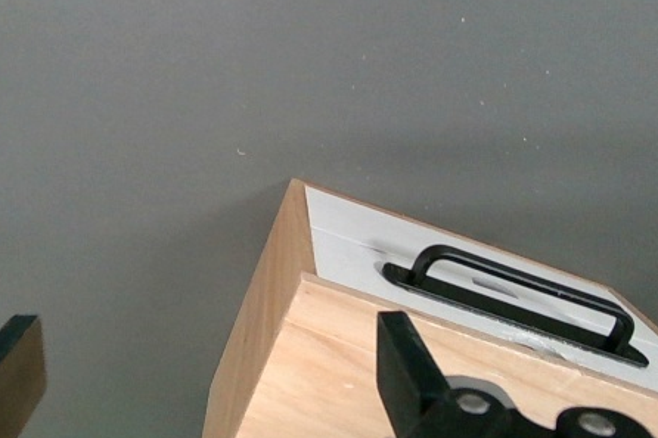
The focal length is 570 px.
Say how far the tool tip is from the long black bar handle @ column 615, row 342.
=> Approximately 39.1 centimeters
